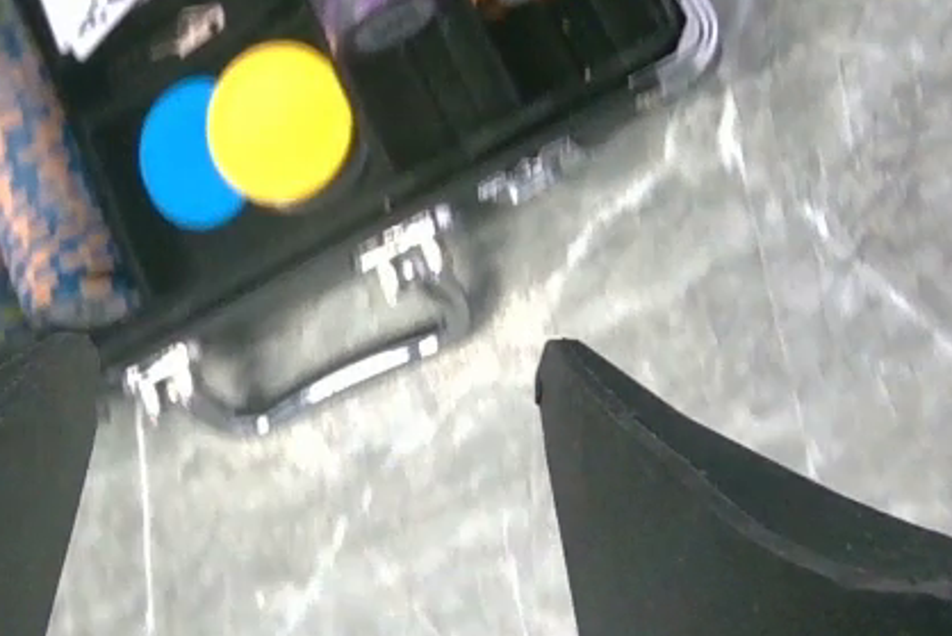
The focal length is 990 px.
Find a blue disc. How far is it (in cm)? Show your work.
Position in the image: (187, 190)
Endpoints: (167, 89), (202, 228)
Size in pixels = sqrt((202 - 167)**2 + (228 - 89)**2) = 143 px
Real size ~ 5.1 cm
Depth = focal length * real size / size in pixels = 990 * 5.1 / 143 = 35.3 cm
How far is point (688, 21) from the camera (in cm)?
24.9
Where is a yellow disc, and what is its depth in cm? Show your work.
Position in the image: (281, 110)
Endpoints: (280, 42), (280, 206)
Size in pixels = 206 - 42 = 164 px
Real size ~ 5.3 cm
Depth = focal length * real size / size in pixels = 990 * 5.3 / 164 = 32.0 cm
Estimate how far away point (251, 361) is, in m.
0.346
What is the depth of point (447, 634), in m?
0.315
